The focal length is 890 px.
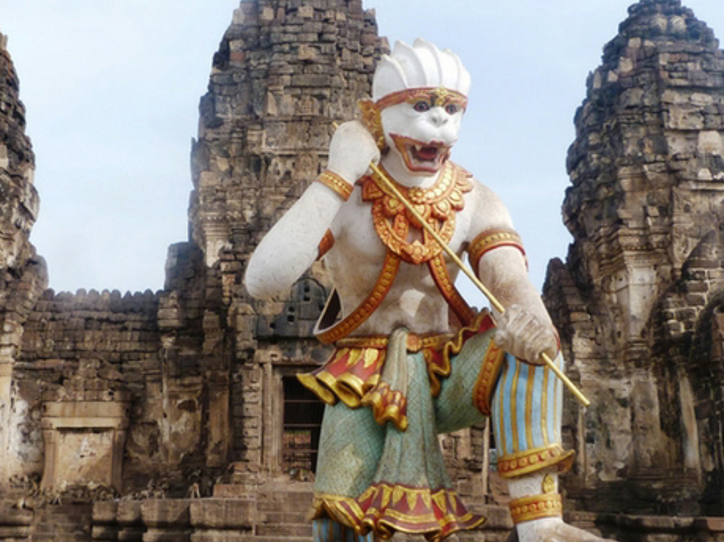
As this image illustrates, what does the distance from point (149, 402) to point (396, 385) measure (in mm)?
13585

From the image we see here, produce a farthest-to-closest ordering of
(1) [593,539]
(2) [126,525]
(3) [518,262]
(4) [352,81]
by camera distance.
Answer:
(4) [352,81], (2) [126,525], (3) [518,262], (1) [593,539]

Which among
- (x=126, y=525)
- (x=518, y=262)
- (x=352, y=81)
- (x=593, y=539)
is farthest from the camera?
(x=352, y=81)

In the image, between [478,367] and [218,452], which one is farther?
[218,452]

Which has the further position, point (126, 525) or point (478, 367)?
point (126, 525)

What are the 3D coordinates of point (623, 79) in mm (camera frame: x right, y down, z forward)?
(5221, -3824, 17751)

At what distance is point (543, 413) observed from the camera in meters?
3.40

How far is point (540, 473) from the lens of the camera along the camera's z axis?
3.36 m

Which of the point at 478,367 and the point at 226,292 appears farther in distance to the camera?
the point at 226,292

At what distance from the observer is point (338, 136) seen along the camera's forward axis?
12.8 feet

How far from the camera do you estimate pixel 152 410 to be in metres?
16.5

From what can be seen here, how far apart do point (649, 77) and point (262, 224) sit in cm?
805

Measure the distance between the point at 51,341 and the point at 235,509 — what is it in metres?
7.09

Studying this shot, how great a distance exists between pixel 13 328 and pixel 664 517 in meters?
11.6

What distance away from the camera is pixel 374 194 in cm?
395

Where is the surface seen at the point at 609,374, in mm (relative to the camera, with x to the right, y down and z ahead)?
(4571, 1907, 16480)

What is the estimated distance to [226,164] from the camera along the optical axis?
18.3m

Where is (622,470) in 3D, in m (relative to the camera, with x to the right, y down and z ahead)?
(4.64, 3.56, 15.93)

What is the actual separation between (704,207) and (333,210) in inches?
559

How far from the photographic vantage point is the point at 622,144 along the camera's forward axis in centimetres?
1713

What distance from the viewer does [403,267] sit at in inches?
156

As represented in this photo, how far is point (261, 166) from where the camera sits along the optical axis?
18.0m

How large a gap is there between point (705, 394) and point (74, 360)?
11.1 metres
